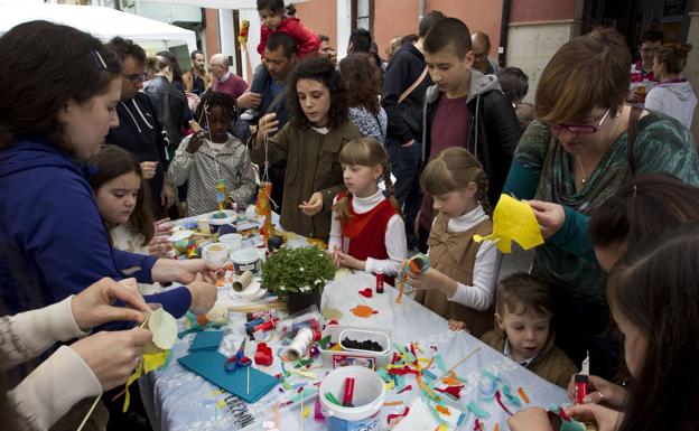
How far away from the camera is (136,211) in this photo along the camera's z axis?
214 centimetres

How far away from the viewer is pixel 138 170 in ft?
6.82

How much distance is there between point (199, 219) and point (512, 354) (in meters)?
1.83

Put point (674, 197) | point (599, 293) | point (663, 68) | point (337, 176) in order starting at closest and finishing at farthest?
1. point (674, 197)
2. point (599, 293)
3. point (337, 176)
4. point (663, 68)

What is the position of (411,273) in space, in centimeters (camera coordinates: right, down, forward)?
(23, 21, 163)

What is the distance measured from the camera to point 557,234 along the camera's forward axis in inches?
54.2

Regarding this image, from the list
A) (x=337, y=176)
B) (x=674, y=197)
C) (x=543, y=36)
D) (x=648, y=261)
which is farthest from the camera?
(x=543, y=36)

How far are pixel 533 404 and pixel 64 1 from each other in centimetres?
2275

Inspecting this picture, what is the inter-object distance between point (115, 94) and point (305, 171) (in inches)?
51.7

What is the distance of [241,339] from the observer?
5.14 ft

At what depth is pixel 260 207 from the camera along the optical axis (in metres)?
2.36

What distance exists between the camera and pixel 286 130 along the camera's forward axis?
2.71 metres

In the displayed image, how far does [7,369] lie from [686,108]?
5.58 meters

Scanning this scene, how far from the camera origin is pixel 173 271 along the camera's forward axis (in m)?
1.70

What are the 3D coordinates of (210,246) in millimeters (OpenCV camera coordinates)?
(-659, 148, 2119)

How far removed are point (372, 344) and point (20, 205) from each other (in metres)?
1.04

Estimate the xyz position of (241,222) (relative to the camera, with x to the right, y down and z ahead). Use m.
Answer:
(-0.63, 0.04, 2.63)

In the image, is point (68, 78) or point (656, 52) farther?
point (656, 52)

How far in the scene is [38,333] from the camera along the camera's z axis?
106cm

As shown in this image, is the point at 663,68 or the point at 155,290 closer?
the point at 155,290

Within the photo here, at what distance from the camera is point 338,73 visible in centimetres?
258

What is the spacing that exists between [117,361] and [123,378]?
0.17 feet

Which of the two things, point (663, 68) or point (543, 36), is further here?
point (543, 36)
